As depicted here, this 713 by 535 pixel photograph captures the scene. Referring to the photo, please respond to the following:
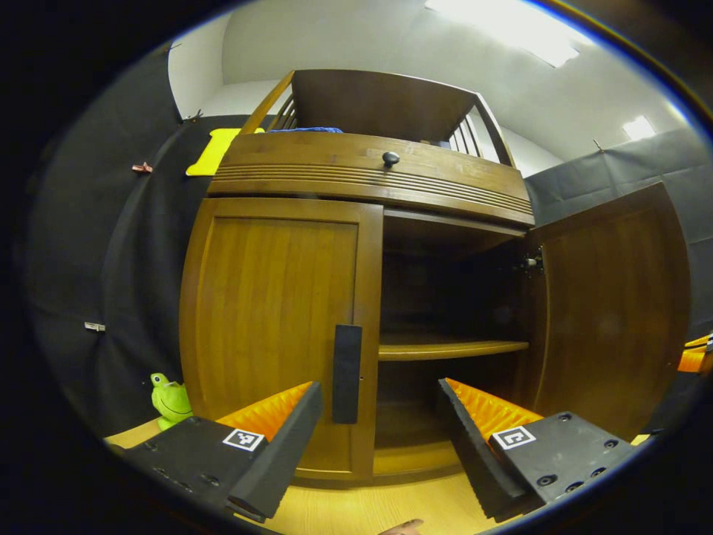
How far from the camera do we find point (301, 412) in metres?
0.11

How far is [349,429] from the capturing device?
26.9cm

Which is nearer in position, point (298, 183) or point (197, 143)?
point (298, 183)

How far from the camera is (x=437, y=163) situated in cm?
35.7

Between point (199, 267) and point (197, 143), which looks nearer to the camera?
point (199, 267)

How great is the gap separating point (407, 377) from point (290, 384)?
471mm

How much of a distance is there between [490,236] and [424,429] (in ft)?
1.75

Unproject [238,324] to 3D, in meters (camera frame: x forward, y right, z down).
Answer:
(0.284, -0.161, 0.085)

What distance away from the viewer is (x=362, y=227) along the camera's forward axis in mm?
325

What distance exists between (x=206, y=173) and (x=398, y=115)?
756 mm

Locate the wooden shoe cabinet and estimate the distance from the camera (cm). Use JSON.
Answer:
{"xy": [378, 174], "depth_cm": 34.3}

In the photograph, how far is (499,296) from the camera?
1.424 ft

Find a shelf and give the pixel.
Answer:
[448, 345]

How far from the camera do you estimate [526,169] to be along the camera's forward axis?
1328 mm

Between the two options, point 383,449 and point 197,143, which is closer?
point 383,449

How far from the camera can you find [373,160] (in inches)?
13.78

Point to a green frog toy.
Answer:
[170,400]

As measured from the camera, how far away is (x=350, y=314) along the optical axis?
0.998 feet

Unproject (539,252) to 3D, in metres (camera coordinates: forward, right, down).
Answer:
(0.316, 0.309, -0.031)

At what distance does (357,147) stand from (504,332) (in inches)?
18.96
